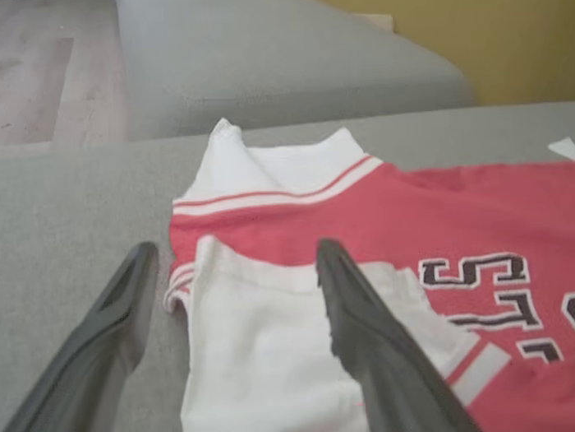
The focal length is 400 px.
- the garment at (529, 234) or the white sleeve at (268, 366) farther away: the garment
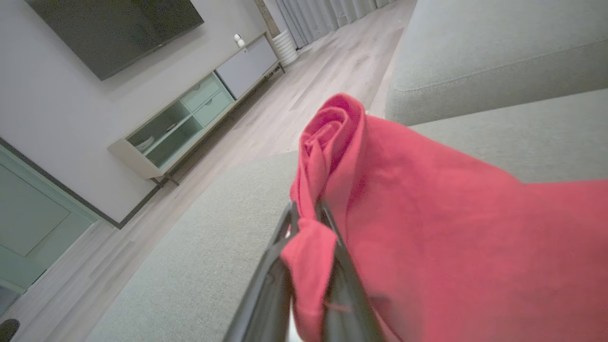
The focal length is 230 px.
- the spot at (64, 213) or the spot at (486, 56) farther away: the spot at (64, 213)
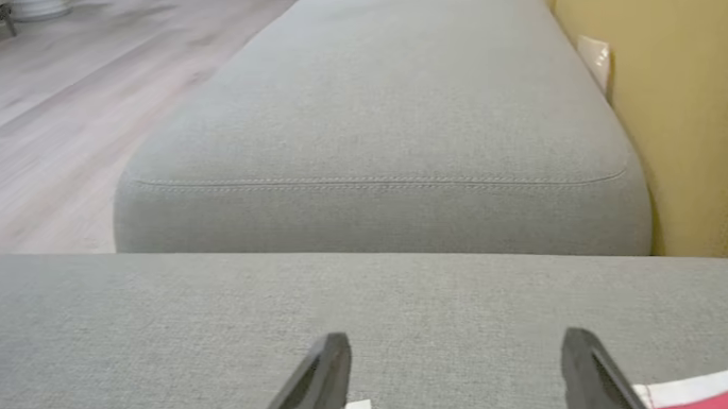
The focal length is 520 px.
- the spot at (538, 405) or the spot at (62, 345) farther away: the spot at (62, 345)
